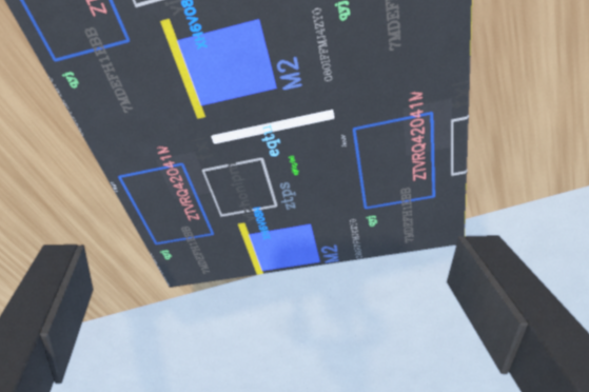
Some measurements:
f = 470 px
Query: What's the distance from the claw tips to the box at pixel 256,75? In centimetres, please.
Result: 4.9
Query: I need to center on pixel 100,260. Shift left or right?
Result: left
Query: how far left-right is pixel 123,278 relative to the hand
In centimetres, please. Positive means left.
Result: 6.7
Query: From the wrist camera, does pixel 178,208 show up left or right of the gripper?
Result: left
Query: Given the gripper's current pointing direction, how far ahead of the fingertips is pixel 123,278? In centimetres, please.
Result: 10.6
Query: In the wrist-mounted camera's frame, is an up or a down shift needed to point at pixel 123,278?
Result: down
